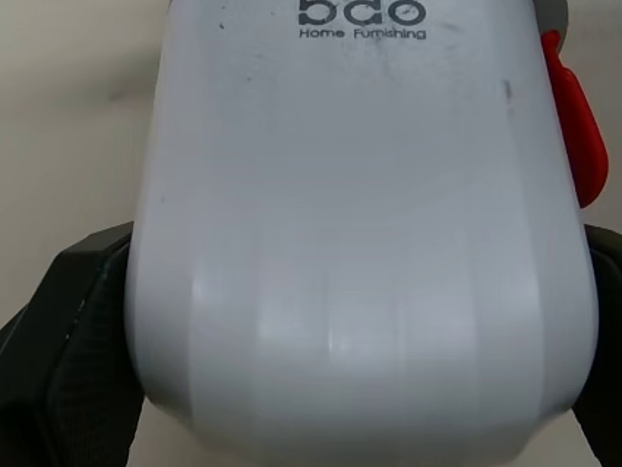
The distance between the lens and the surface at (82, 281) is 2.8 inches.
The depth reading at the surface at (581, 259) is 2.8 inches.
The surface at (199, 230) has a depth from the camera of 2.8 inches.
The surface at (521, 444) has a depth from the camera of 2.7 inches.
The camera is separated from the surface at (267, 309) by 2.6 inches.
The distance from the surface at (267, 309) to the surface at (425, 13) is 2.0 inches.
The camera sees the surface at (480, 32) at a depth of 3.4 inches.
